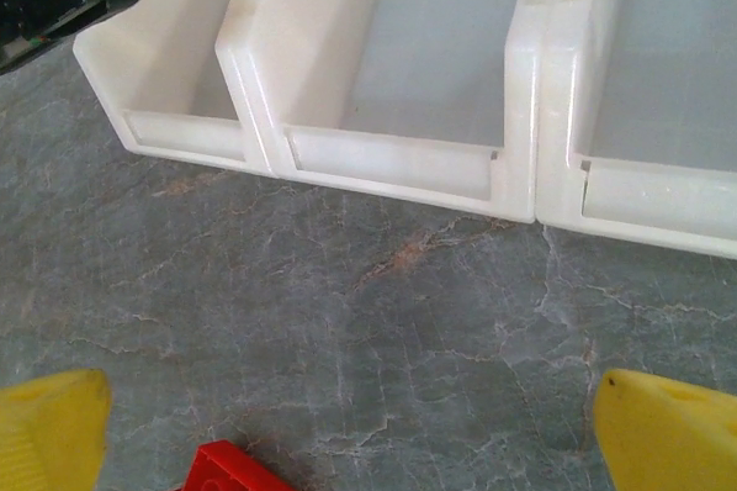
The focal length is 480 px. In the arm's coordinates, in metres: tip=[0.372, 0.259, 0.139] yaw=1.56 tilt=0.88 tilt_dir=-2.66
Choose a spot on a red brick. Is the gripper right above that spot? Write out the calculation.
Red brick: pixel (217, 486)
Spot straight below the gripper: (499, 374)
Error right in the image ≈ -0.127 m
Error up in the image ≈ -0.050 m
Image right, in the arm's axes = (cos(yaw), sin(yaw)) = (cos(1.56), sin(1.56)) = (0.011, 1.000)
Image up, in the arm's axes = (-sin(yaw), cos(yaw)) = (-1.000, 0.011)
Move = error right * image right + error up * image up = -0.127 * (0.011, 1.000) + (-0.050) * (-1.000, 0.011) = (0.049, -0.128) m
Goal = tip + move = (0.372, 0.259) + (0.049, -0.128) = (0.421, 0.131) m
Distance to move = sqrt(0.049^2 + (-0.128)^2) = 0.137 m
Lined up (within 0.02 m)? 0.137 >= 0.02, so no
